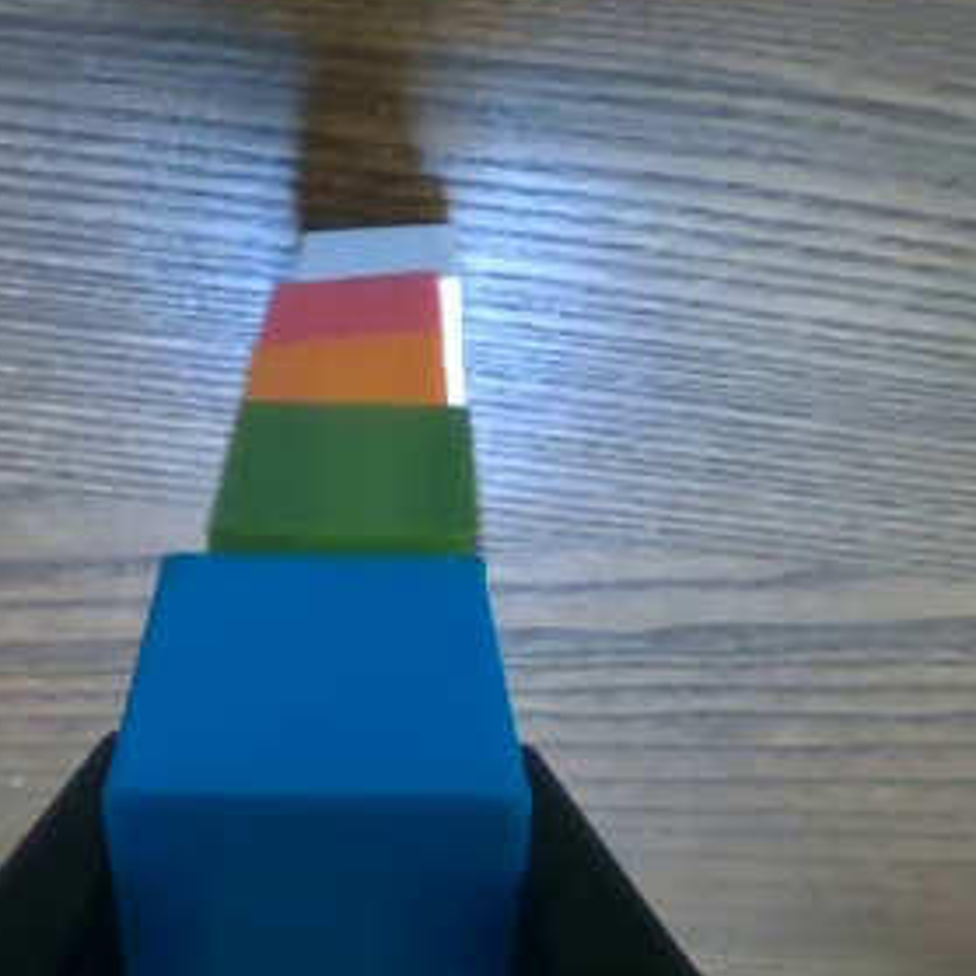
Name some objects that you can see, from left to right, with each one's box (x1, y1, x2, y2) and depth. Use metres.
- green block: [210, 402, 479, 553], 0.113 m
- orange block: [245, 332, 448, 406], 0.133 m
- red block: [259, 273, 441, 346], 0.151 m
- white block: [290, 224, 455, 280], 0.191 m

